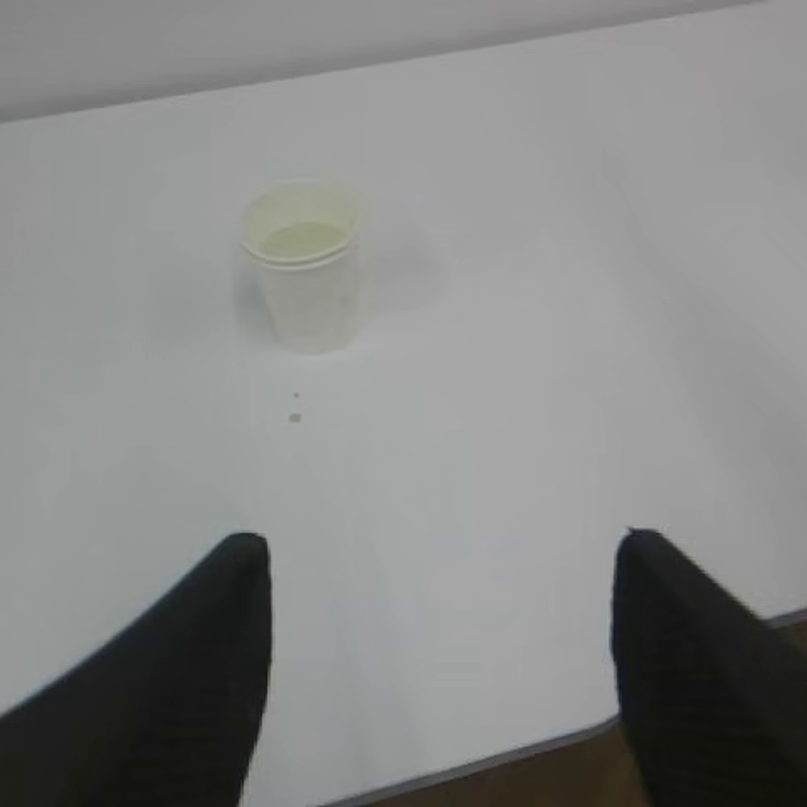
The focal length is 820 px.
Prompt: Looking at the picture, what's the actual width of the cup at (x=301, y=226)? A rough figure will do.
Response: Looks like 6 centimetres.

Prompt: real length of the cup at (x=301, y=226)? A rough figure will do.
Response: It's about 10 centimetres long.

